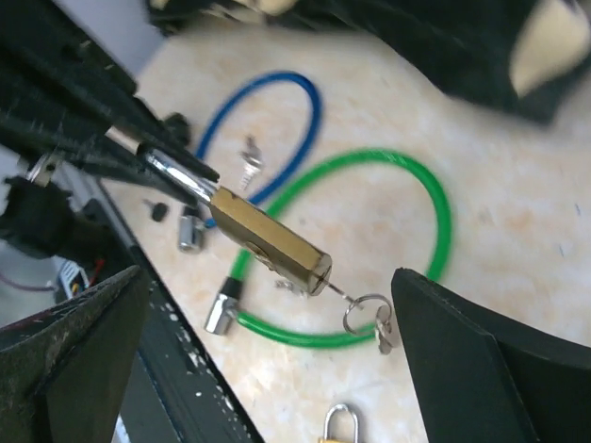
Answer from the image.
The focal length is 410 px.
Lateral offset, tool tip to the key near (x=253, y=155)?
=> left by 0.034 m
How far left or right should I steer the arm to line up with the slab-sided brass padlock near (x=341, y=407)?
=> right by 0.049 m
How much reach is still needed along the approach axis to get level with the slab-sided brass padlock near (x=341, y=407)?
=> approx. 0.014 m
